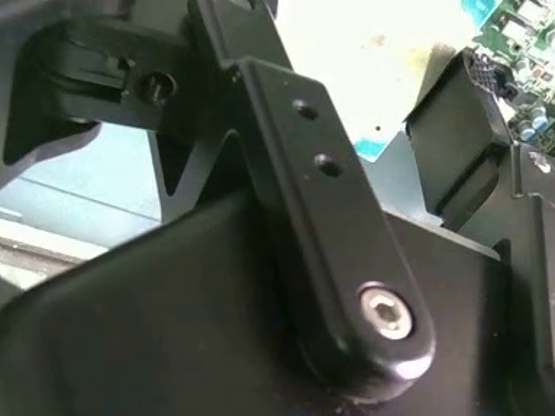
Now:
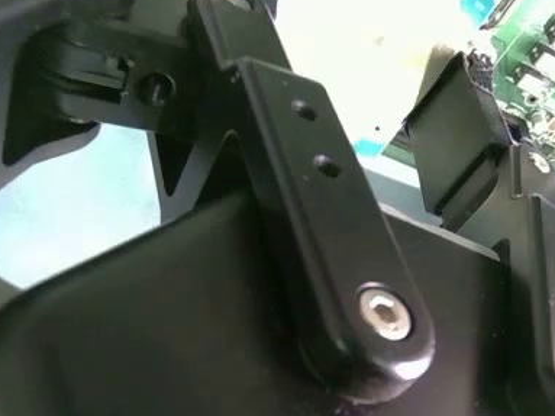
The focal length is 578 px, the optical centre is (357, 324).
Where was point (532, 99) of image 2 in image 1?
[516, 47]
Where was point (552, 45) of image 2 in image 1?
out of view
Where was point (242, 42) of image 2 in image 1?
on the gripper
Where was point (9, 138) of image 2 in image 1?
on the gripper
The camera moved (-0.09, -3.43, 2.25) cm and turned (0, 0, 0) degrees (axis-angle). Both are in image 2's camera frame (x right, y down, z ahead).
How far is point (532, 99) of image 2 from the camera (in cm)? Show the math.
In image 1: (516, 47)
Lens distortion: small
Corrected for the turn = (516, 47) rotated by (0, 0, 0) degrees = (516, 47)
Shift in y = 47 - 99 = -52 px
Pixels from centre = 47 - 324 = -277 px
Depth = (focal length × move down - pixels from centre × move ahead) / shift = (578 × (-3.43) - (-277) × 2.25) / (-52) = (-1982.54 - (-623.25)) / (-52) = -1359.29 / (-52) = 26.1 cm
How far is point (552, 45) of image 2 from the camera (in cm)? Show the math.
In image 1: out of view, so can't triangulate
Estimated depth ≈ 23.2 cm
